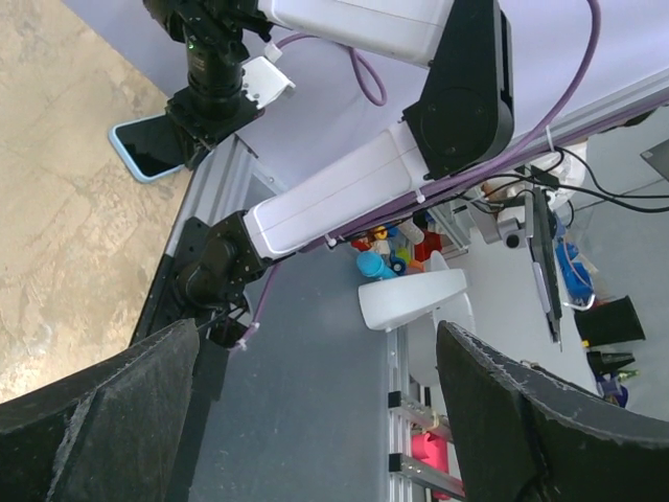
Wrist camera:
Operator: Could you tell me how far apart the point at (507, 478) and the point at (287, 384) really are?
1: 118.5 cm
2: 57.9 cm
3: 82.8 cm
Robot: 2
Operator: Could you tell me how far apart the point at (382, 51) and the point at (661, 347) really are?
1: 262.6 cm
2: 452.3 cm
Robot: 1
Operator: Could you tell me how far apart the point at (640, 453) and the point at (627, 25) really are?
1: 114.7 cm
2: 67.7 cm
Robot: 2
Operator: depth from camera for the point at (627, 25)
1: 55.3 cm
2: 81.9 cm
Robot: 1
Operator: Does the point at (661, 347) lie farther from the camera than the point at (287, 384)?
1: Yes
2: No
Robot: 1
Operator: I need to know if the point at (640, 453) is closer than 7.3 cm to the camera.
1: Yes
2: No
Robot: 1
